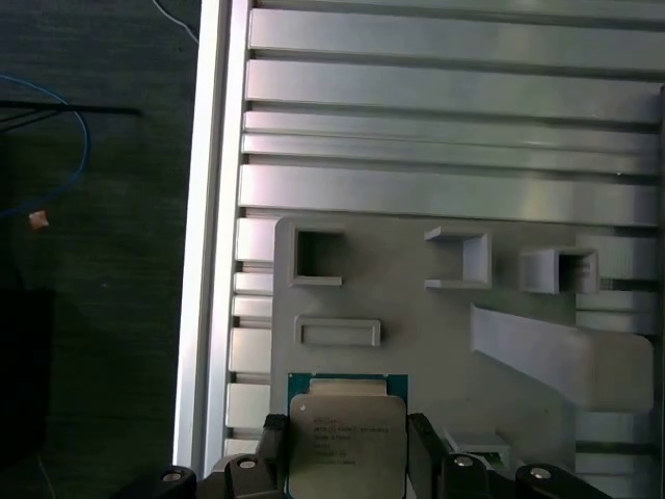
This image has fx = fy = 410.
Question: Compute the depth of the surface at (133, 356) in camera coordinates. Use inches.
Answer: Somewhere near 44.2 in.

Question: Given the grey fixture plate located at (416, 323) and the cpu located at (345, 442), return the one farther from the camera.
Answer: the grey fixture plate

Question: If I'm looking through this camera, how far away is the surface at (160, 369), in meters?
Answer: The depth is 1.119 m.

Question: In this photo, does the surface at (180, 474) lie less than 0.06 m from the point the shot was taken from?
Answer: no

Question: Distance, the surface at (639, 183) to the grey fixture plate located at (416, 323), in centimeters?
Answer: Around 20.0 cm, point to point.

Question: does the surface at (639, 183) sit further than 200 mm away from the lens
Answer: yes

